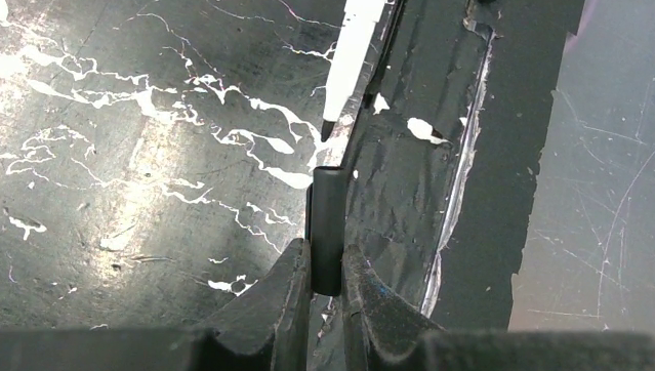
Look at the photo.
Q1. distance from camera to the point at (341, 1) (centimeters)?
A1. Around 27.1 cm.

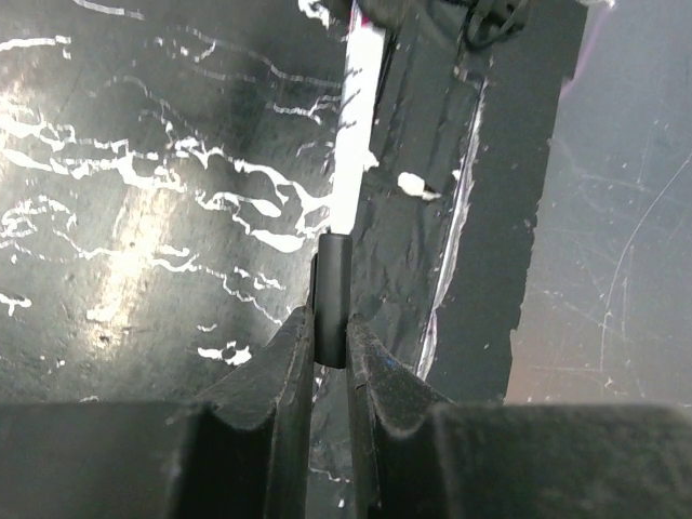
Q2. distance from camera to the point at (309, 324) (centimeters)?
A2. Around 13.0 cm.

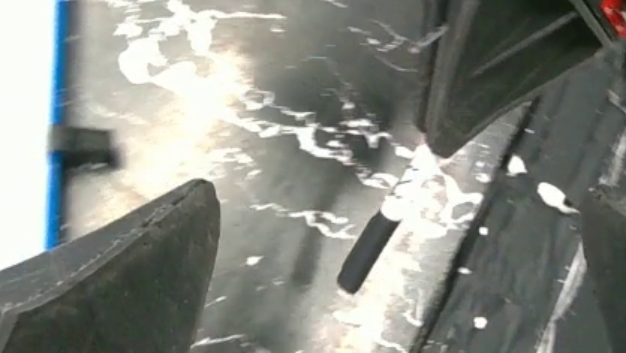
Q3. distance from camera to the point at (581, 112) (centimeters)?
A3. Around 40.3 cm.

